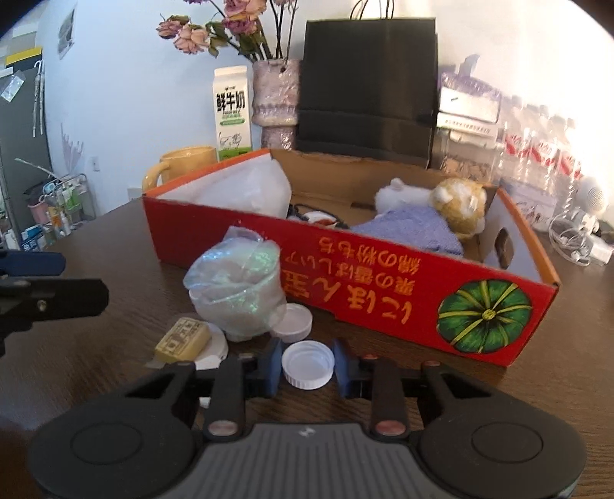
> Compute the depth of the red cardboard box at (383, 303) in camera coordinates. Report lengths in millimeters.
The camera is 172 millimeters from the red cardboard box at (383, 303).
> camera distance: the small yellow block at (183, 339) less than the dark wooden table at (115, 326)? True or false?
true
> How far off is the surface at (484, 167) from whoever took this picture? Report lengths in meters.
Somewhere near 0.383 meters.
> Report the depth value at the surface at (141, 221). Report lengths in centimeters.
About 36.0 centimeters from the camera.
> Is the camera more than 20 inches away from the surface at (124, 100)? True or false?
true
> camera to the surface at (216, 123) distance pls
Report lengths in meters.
Looks like 0.503 meters.
